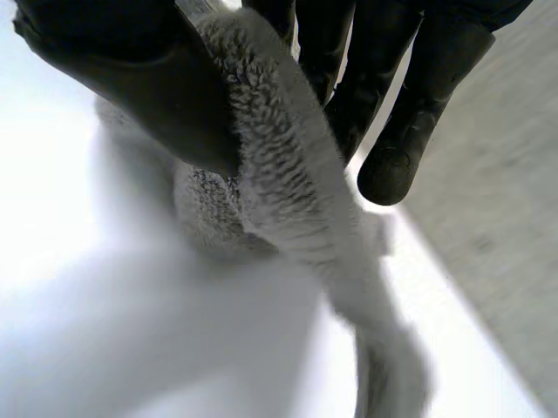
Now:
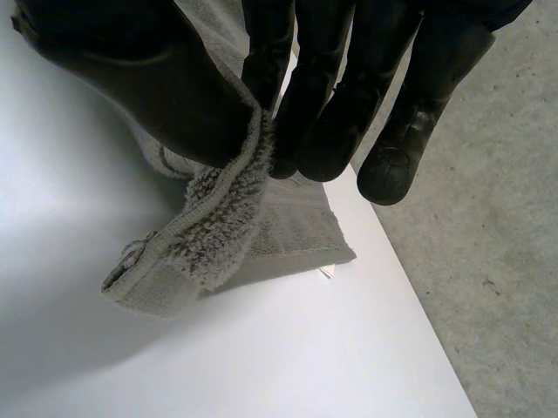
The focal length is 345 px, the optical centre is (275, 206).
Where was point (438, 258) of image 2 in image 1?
[543, 339]
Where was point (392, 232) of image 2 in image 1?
[479, 309]
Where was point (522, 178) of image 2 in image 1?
out of view
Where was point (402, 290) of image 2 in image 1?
[505, 381]
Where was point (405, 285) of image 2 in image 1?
[507, 372]
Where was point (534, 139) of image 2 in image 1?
out of view
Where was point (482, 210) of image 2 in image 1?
out of view
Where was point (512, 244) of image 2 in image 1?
out of view
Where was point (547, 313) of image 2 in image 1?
out of view
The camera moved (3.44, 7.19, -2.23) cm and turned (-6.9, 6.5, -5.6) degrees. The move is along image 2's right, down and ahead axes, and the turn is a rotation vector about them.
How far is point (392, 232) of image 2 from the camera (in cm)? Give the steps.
Match in image 1: (479, 309)
Lens distortion: small
Corrected for the turn = (479, 309) rotated by (6.9, -6.5, 5.6) degrees = (416, 277)
Disparity in y = 277 − 232 = 45 px
Pixels from centre = 277 − 206 = 71 px
Depth = (focal length × move down − pixels from centre × move ahead) ÷ disparity = (345 × 7.19 − 71 × (-2.23)) ÷ 45 = (2480.55 − (-158.33)) ÷ 45 = 2638.88 ÷ 45 = 58.6 cm
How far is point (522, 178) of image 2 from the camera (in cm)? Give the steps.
Match in image 1: out of view, so can't triangulate
Depth by eye ≈ 48.0 cm
